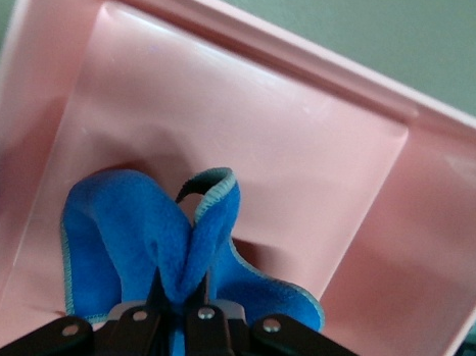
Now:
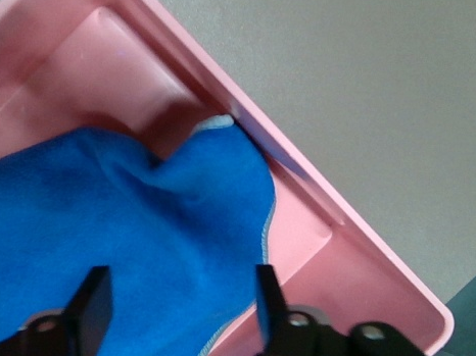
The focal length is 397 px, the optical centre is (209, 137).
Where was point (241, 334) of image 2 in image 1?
[354, 255]
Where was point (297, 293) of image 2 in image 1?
[394, 198]
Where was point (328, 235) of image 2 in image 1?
[404, 132]
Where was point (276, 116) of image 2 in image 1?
[307, 37]
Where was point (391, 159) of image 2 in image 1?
[444, 32]
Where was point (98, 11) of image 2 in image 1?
[105, 7]
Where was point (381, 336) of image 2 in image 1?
on the gripper
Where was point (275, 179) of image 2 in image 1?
[330, 98]
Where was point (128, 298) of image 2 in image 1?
hidden
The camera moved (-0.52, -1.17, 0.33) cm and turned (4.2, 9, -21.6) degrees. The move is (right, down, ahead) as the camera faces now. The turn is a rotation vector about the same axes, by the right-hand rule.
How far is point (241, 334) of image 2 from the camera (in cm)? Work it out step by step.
Match in image 1: (354, 255)
Lens distortion: small
With the camera's turn undone = (354, 255) rotated by (-4.2, -9, 21.6) degrees = (233, 316)
Shift in y = 316 - 334 = -18 px
Pixels from centre = 316 - 137 = 179 px
Depth = (focal length * move down - pixels from centre * move ahead) / shift = (397 * (-1.17) - 179 * 0.33) / (-18) = (-464.49 - 59.07) / (-18) = -523.56 / (-18) = 29.1 cm
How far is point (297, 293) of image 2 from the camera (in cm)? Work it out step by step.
Match in image 1: (394, 198)
Lens distortion: small
With the camera's turn undone = (394, 198) rotated by (-4.2, -9, 21.6) degrees = (288, 274)
Shift in y = 274 - 293 = -19 px
Pixels from centre = 274 - 137 = 137 px
Depth = (focal length * move down - pixels from centre * move ahead) / shift = (397 * (-1.17) - 137 * 0.33) / (-19) = (-464.49 - 45.21) / (-19) = -509.7 / (-19) = 26.8 cm
